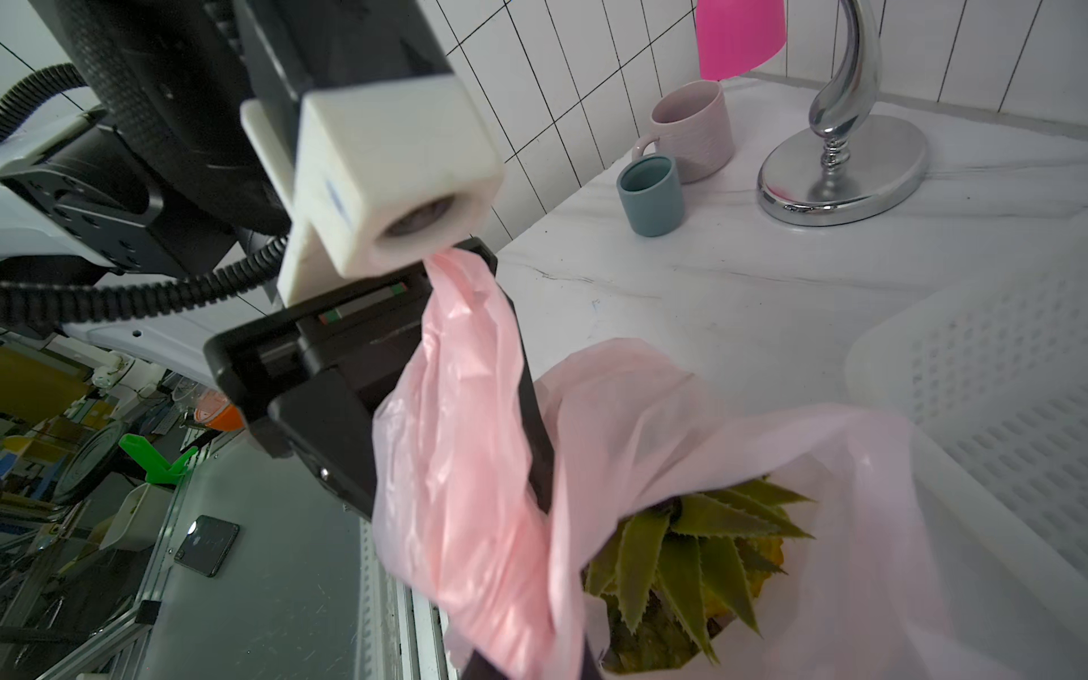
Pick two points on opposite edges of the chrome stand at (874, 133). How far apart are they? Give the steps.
True span ≈ 12.2 cm
Edges: (812, 104), (927, 158)
Span in the image = √((927 − 812)² + (158 − 104)²) = 127 px
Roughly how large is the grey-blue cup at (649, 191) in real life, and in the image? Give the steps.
True span ≈ 10.0 cm
Edges: (642, 157), (659, 235)
Span in the image = √((659 − 642)² + (235 − 157)²) = 80 px
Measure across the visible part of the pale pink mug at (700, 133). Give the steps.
True span ≈ 12.2 cm
Edges: (653, 110), (733, 150)
Span in the image = √((733 − 653)² + (150 − 110)²) = 89 px
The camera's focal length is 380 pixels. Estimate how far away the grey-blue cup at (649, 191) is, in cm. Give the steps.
Depth = focal length × true span / span in the image = 380 × 10.0 / 80 = 47.5 cm
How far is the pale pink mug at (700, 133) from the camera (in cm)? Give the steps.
Depth = focal length × true span / span in the image = 380 × 12.2 / 89 = 52.1 cm
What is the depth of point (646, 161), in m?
0.505
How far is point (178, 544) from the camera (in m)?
0.653
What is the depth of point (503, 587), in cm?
7.0
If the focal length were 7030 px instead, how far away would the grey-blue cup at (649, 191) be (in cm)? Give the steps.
Depth = focal length × true span / span in the image = 7030 × 10.0 / 80 = 878.8 cm
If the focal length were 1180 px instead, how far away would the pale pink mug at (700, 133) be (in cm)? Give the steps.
Depth = focal length × true span / span in the image = 1180 × 12.2 / 89 = 161.8 cm
